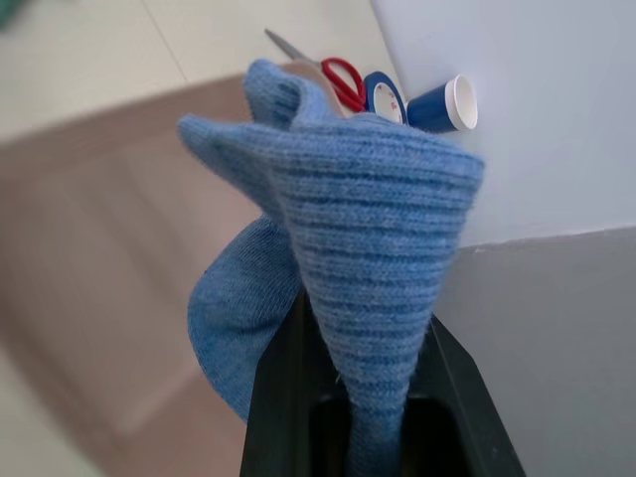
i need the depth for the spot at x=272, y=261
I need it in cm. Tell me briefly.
Estimated at 9.8cm.

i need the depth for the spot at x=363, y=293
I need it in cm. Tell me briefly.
Estimated at 5.4cm.

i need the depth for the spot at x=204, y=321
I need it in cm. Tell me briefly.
Estimated at 9.9cm.

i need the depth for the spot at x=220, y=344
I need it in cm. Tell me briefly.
Estimated at 9.8cm.

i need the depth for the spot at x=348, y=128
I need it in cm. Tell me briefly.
Estimated at 5.4cm.

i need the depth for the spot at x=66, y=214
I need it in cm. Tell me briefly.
Estimated at 21.4cm.

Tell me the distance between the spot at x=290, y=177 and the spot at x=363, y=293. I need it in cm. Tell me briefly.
Just about 2.0cm.

